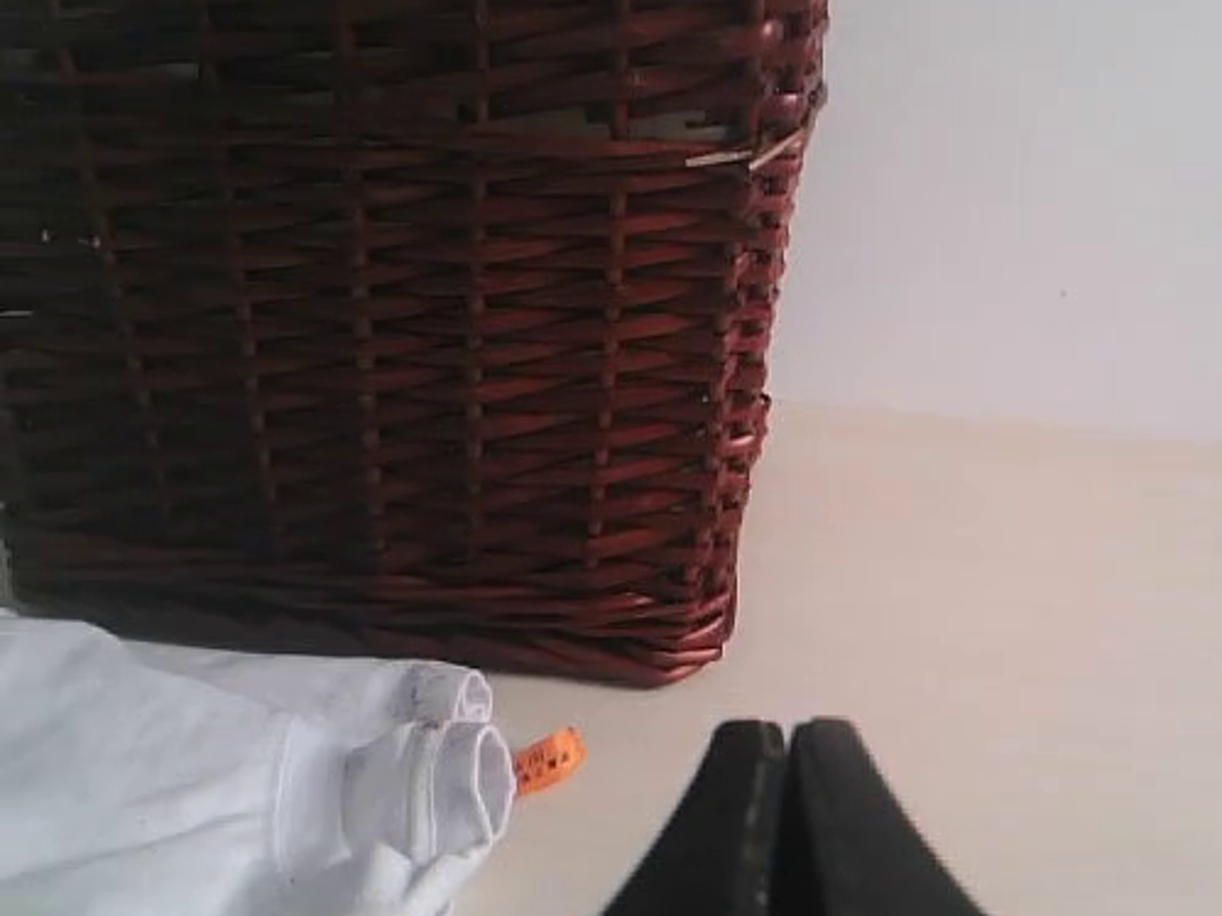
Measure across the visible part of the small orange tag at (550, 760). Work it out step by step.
Actual span ≈ 2.4 cm
Edge pixels: (516, 777), (581, 745)
Apparent span = √((581 - 516)² + (777 - 745)²) = 72 px
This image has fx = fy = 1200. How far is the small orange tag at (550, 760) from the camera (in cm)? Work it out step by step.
Distance = focal length · actual span / apparent span = 1200 · 2.4 / 72 = 40.0 cm
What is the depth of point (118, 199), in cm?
37.1
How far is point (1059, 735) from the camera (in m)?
0.441
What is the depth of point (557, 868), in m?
0.365
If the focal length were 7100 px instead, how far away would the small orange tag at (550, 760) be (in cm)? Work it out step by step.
Distance = focal length · actual span / apparent span = 7100 · 2.4 / 72 = 236.7 cm
